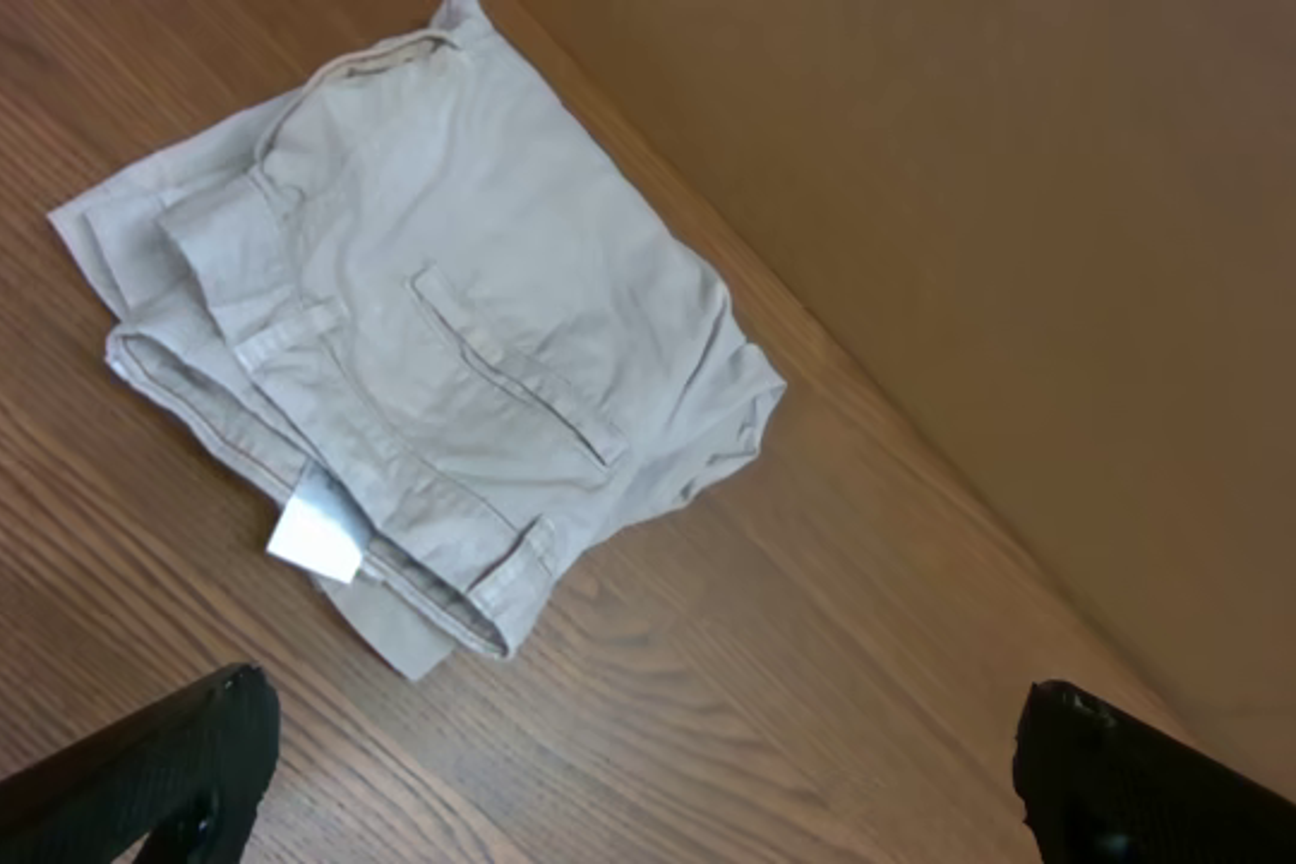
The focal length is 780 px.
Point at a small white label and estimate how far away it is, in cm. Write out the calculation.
Position in the image: (322, 534)
Edge pixels: (282, 509), (362, 546)
Apparent size = √((362 − 282)² + (546 − 509)²) = 88 px
True size ≈ 3.6 cm
Distance = focal length × true size ÷ apparent size = 780 × 3.6 ÷ 88 = 31.9 cm
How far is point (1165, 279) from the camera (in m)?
0.398
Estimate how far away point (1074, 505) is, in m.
0.539
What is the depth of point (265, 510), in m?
0.355
